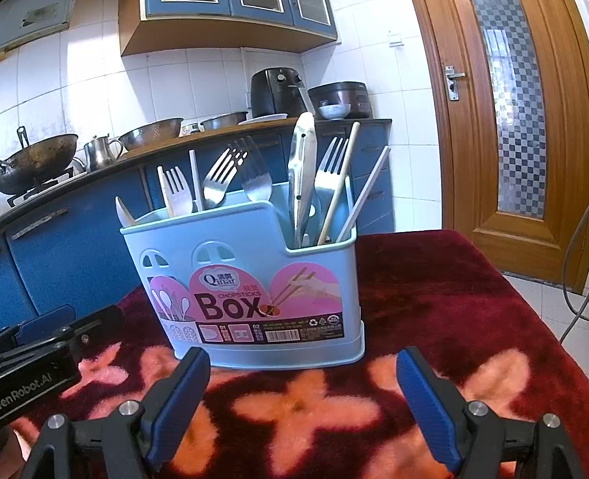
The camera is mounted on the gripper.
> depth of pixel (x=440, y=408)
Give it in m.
0.066
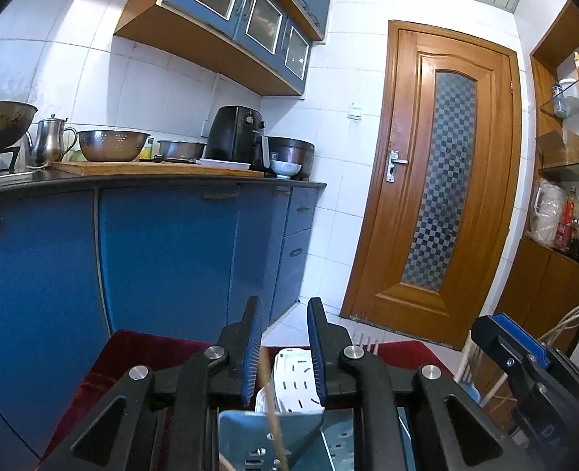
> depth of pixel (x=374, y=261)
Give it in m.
1.426
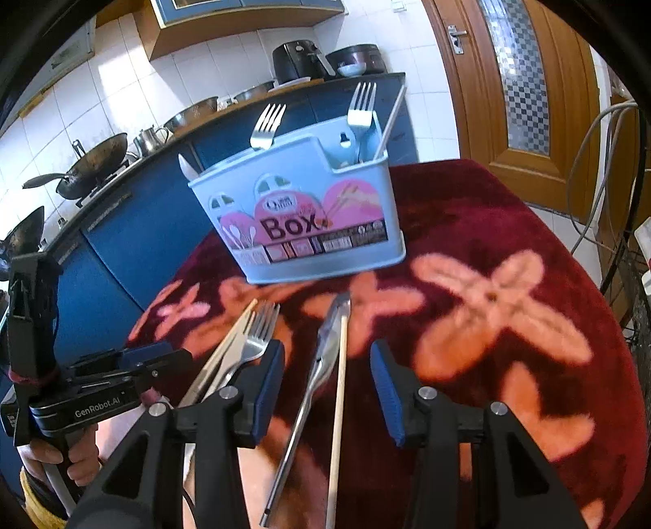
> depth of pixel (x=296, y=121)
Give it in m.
0.745
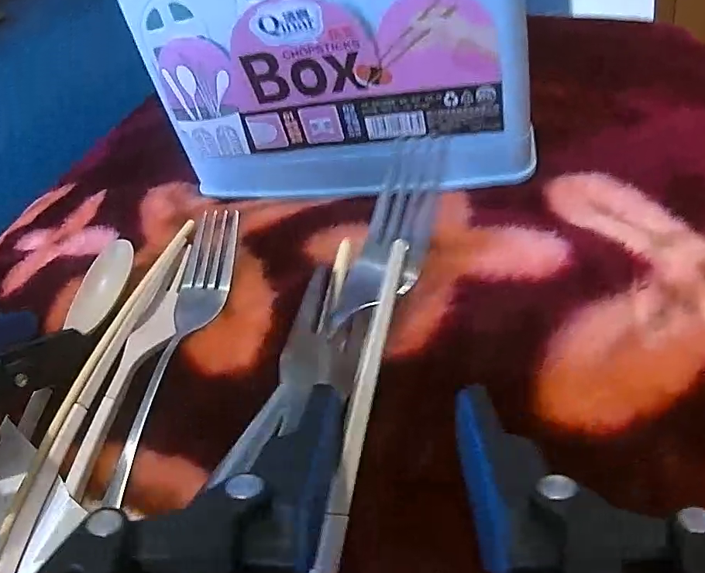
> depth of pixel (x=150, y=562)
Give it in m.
0.064
